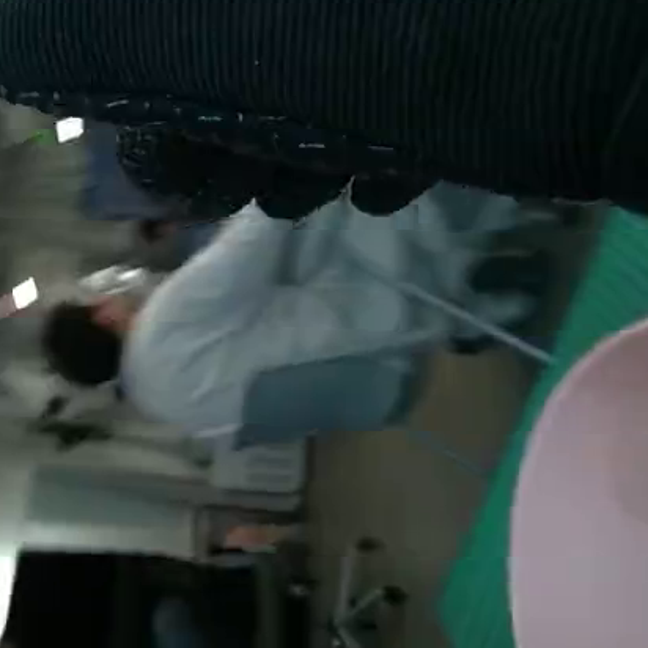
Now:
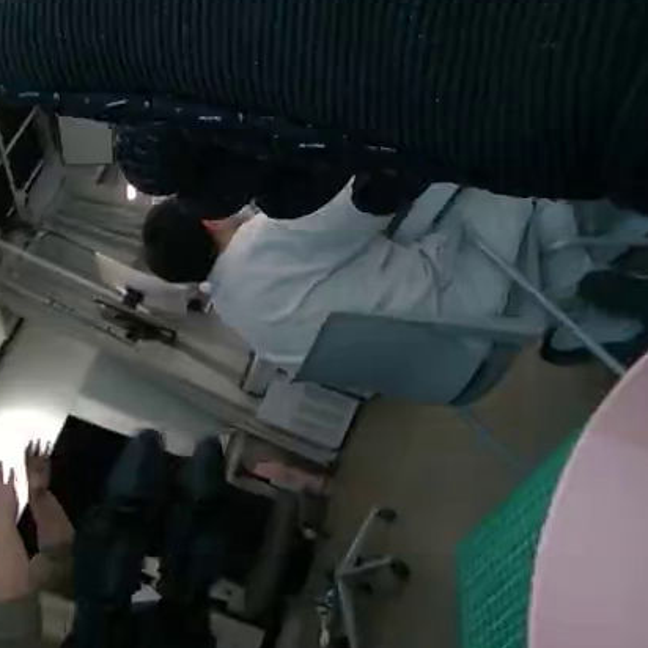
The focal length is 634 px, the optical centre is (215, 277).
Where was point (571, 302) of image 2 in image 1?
[462, 297]
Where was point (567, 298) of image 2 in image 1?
[456, 294]
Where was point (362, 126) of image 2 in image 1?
on the gripper
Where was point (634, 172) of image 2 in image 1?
on the gripper
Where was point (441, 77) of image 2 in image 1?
on the gripper
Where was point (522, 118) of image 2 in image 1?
on the gripper
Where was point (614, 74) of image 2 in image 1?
on the gripper
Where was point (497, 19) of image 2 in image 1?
on the gripper
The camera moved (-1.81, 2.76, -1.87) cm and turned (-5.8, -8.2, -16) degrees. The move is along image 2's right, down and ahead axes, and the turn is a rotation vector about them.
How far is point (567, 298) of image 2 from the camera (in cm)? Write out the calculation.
Match in image 1: (456, 294)
Lens distortion: small
Without the rotation = (456, 294) rotated by (5.8, 8.2, 16) degrees = (558, 313)
Parallax in y = 313 − 298 = 15 px
Pixels from centre = 313 − 277 = 36 px
Depth = (focal length × move down − pixels from centre × move ahead) ÷ parallax = (634 × 2.76 − 36 × (-1.87)) ÷ 15 = (1749.84 − (-67.32)) ÷ 15 = 1817.16 ÷ 15 = 121.1 cm
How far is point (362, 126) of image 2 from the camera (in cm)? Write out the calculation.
Match in image 1: it moves with the camera, so can't triangulate
Estimated depth ≈ 7.3 cm
